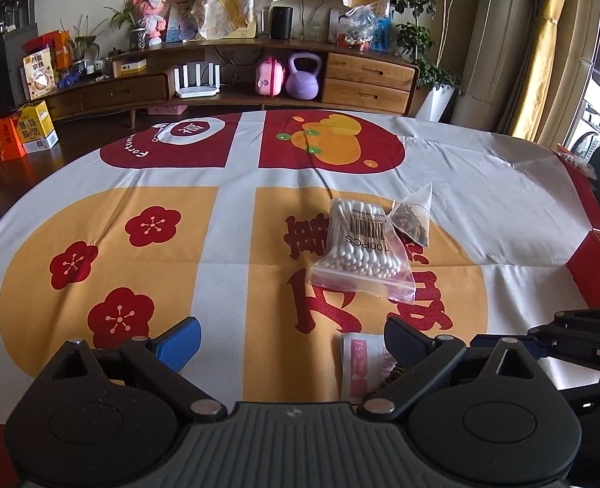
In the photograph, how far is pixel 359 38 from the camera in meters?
1.271

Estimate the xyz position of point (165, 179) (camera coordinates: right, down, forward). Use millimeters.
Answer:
(-145, -70, 292)

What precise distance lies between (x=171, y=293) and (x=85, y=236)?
119 mm

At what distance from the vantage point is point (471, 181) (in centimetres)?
37.0

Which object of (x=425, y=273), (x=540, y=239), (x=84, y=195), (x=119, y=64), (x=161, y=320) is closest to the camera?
(x=161, y=320)

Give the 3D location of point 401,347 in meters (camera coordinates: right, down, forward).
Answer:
(0.042, 0.042, 0.112)

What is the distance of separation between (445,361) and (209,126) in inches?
16.43

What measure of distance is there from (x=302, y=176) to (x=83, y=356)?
28.2cm

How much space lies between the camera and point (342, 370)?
163 millimetres

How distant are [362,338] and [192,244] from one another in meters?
0.150

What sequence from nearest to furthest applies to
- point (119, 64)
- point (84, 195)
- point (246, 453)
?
point (246, 453), point (84, 195), point (119, 64)

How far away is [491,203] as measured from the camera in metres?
0.336

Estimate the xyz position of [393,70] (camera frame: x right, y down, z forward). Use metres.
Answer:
(0.499, -0.916, 1.310)

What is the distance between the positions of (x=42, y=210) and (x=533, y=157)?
810mm

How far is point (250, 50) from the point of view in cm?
143.8

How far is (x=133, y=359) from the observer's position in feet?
0.233

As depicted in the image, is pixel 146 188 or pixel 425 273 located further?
pixel 146 188

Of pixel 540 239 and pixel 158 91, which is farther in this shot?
pixel 158 91

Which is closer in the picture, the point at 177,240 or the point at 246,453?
the point at 246,453

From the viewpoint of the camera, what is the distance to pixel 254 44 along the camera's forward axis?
4.077ft

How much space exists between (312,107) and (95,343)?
153.0 centimetres

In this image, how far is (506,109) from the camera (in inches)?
50.62

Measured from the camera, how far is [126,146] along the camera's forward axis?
0.343 m
